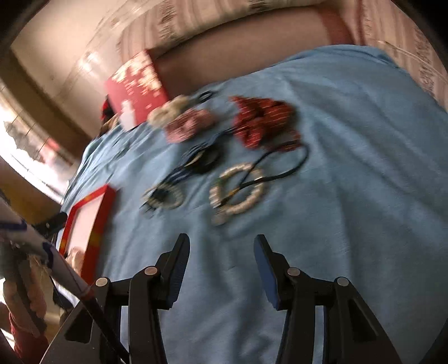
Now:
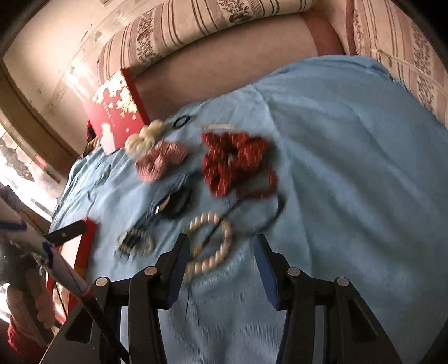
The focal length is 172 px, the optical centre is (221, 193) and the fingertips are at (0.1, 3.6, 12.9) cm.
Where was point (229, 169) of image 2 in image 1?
[258, 127]
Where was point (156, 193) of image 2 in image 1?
[185, 153]
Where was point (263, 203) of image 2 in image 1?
[290, 153]
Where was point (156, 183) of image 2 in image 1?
[186, 144]
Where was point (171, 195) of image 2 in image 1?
[202, 150]
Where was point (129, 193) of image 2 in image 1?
[155, 157]
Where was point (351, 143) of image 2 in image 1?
[362, 113]
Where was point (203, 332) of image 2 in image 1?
[236, 275]
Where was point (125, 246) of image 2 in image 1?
[152, 200]
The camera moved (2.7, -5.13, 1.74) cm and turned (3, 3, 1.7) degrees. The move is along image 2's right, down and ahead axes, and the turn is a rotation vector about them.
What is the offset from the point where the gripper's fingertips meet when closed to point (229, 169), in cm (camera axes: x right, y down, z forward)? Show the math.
In image 1: (258, 127)
Lens distortion: too large to triangulate
Depth by eye ≈ 19.4 cm
Right of the camera = (x - centre x) * depth / focal length = (229 - 221) * 19.4 / 172 = 0.9 cm
Down from the camera = (y - centre y) * depth / focal length = (169 - 193) * 19.4 / 172 = -2.7 cm
Offset = (right, down, depth) - fingertips = (0.9, -2.7, 19.4) - (0.1, 3.6, 12.9) = (0.8, -6.3, 6.5) cm
Between the fingers? no
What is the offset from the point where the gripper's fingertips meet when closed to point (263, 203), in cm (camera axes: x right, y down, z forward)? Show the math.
In image 1: (290, 153)
Lens distortion: too large to triangulate
Depth by eye ≈ 18.4 cm
Right of the camera ≈ 4.6 cm
Down from the camera ≈ 1.2 cm
Offset = (right, down, depth) - fingertips = (4.6, 1.2, 18.4) - (0.1, 3.6, 12.9) = (4.5, -2.4, 5.5) cm
Between the fingers? no
